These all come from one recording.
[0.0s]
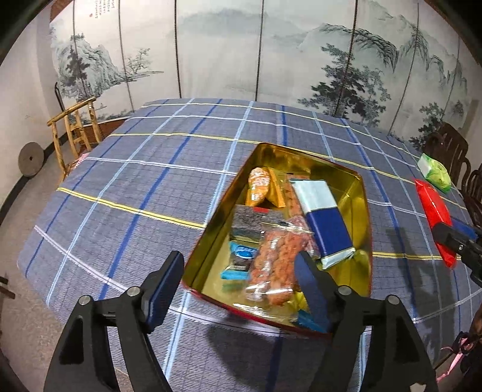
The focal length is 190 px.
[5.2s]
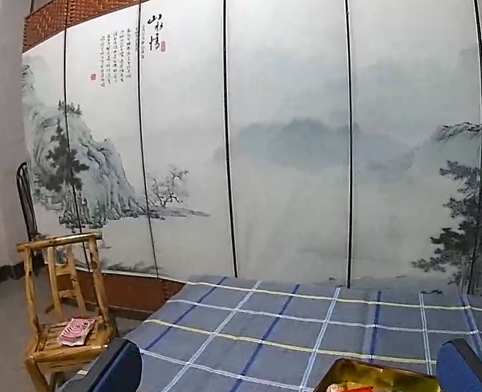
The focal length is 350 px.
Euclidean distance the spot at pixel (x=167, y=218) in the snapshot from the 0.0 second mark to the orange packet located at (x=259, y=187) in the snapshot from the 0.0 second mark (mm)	131
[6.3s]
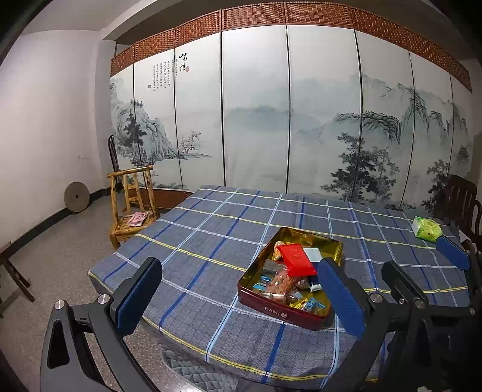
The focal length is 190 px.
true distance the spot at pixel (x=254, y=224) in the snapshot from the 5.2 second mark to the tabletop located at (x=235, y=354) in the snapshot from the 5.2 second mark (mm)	888
